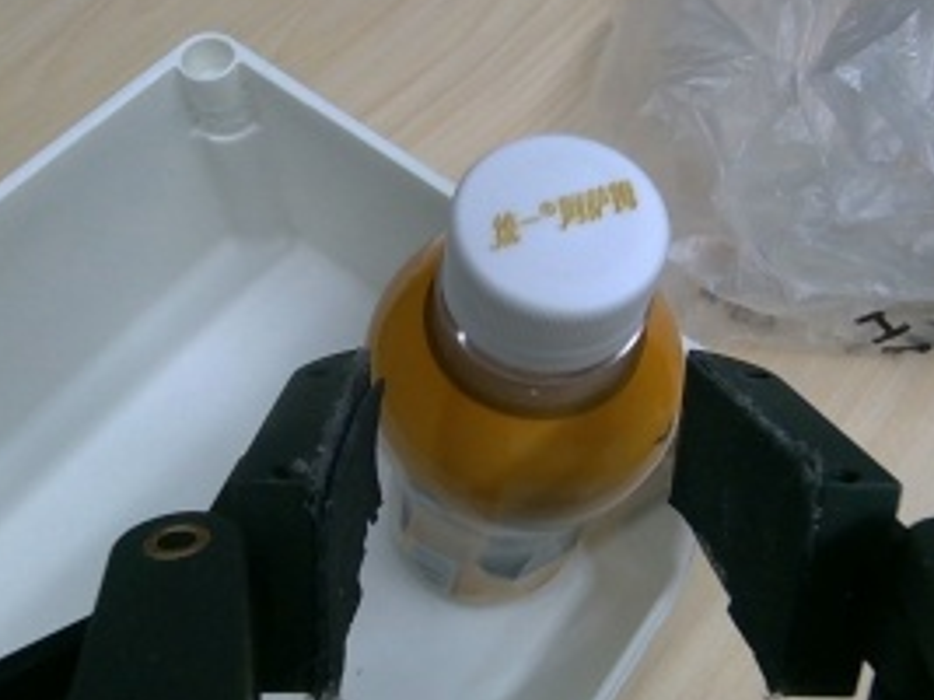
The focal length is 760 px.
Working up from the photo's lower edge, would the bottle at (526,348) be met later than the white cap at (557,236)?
No.
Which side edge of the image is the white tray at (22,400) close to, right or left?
Left.
